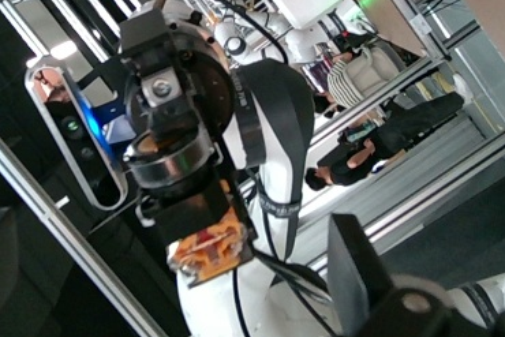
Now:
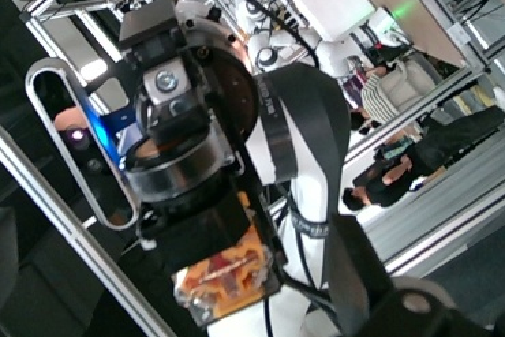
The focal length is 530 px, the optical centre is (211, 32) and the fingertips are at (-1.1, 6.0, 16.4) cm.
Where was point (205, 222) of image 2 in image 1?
[193, 205]
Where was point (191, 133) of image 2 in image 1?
[184, 133]
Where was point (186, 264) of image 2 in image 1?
[177, 237]
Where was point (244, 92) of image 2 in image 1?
[222, 90]
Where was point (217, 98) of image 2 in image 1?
[201, 99]
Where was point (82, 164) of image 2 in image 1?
[76, 152]
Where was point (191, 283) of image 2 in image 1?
[181, 253]
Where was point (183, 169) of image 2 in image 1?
[178, 163]
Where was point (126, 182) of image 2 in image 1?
[119, 168]
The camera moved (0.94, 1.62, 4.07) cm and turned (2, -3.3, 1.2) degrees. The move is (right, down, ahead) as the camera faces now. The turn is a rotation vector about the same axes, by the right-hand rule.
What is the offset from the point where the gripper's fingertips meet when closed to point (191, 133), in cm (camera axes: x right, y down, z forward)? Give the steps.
In image 1: (184, 133)
Lens distortion: small
Corrected for the turn = (184, 133) rotated by (-2, 3.3, -1.2) degrees = (217, 152)
Shift in x = 217 - 191 = 26 px
Pixels from centre = 217 - 211 = 6 px
Depth = (focal length * move right - pixels from centre * move ahead) / shift = (530 * 0.94 - 6 * 4.07) / 26 = (498.2 - 24.42) / 26 = 473.78 / 26 = 18.2 cm
Right of the camera = (x - centre x) * depth / focal length = (191 - 211) * 18.2 / 530 = -0.7 cm
Down from the camera = (y - centre y) * depth / focal length = (133 - 32) * 18.2 / 530 = 3.5 cm
From the fingertips = (right, down, depth) - fingertips = (-0.7, 3.5, 18.2) - (-1.1, 6.0, 16.4) = (0.4, -2.5, 1.8) cm
Would closing now pinch that exact spot? no
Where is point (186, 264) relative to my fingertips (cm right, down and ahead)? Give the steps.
In image 1: (177, 237)
Lens distortion: small
Corrected for the turn = (177, 237) rotated by (-2, 3.3, -1.2) degrees = (212, 259)
Shift in x = 212 - 186 = 26 px
Pixels from centre = 212 - 211 = 1 px
Depth = (focal length * move right - pixels from centre * move ahead) / shift = (530 * 0.94 - 1 * 4.07) / 26 = (498.2 - 4.07) / 26 = 494.13 / 26 = 19.0 cm
Right of the camera = (x - centre x) * depth / focal length = (186 - 211) * 19.0 / 530 = -0.9 cm
Down from the camera = (y - centre y) * depth / focal length = (264 - 32) * 19.0 / 530 = 8.3 cm
From the fingertips = (right, down, depth) - fingertips = (-0.9, 8.3, 19.0) - (-1.1, 6.0, 16.4) = (0.2, 2.3, 2.6) cm
Would closing now pinch that exact spot? no
